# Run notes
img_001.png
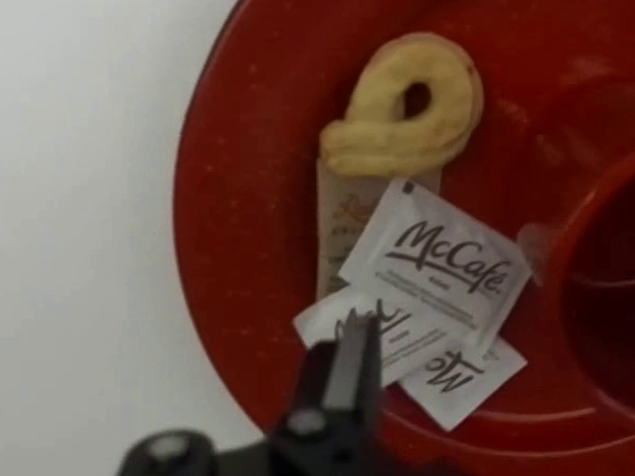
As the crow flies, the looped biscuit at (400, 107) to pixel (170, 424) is 16.2 cm.
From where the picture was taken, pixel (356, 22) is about 24.4 cm away.
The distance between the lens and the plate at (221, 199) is 26.4 cm.
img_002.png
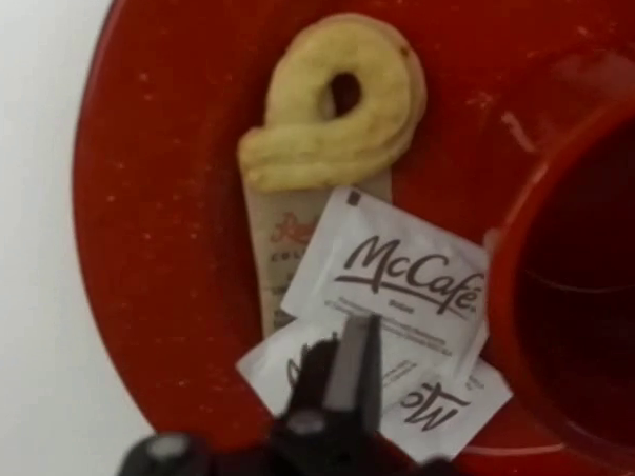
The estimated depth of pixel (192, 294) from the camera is 23.9 cm.
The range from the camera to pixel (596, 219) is 23.0 cm.
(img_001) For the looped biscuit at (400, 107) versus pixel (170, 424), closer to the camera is the looped biscuit at (400, 107).
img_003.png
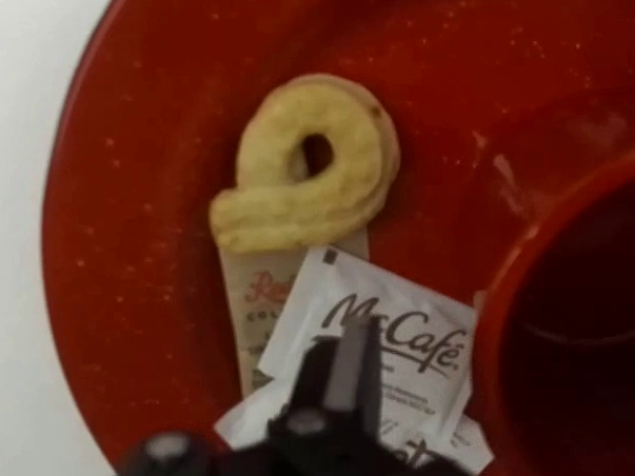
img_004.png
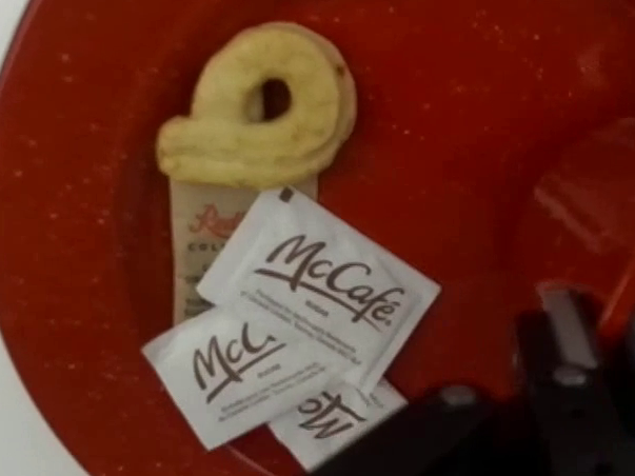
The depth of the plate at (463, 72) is 22.2 cm.
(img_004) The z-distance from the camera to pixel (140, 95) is 22.7 cm.
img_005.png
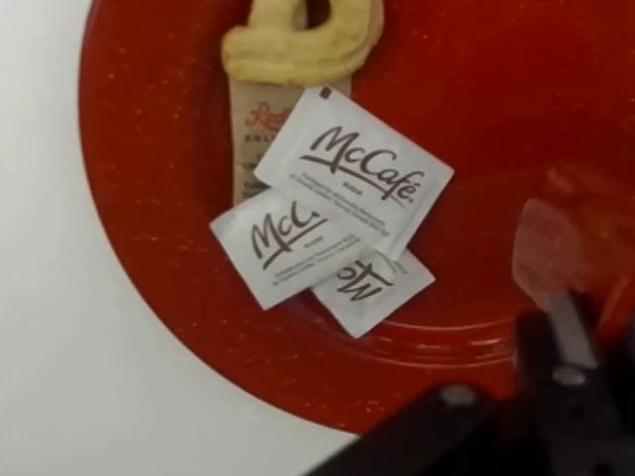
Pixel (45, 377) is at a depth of 35.5 cm.
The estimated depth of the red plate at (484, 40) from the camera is 27.4 cm.
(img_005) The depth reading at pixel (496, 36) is 27.3 cm.
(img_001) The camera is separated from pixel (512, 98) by 25.8 cm.
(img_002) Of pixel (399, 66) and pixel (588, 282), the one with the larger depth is pixel (588, 282).
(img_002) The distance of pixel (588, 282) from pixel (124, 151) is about 14.3 cm.
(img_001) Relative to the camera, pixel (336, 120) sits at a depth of 25.6 cm.
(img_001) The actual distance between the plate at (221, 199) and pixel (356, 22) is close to 7.2 cm.
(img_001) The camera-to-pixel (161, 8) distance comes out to 25.9 cm.
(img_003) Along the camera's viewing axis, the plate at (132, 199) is 22.2 cm out.
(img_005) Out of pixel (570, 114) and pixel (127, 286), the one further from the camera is pixel (127, 286).
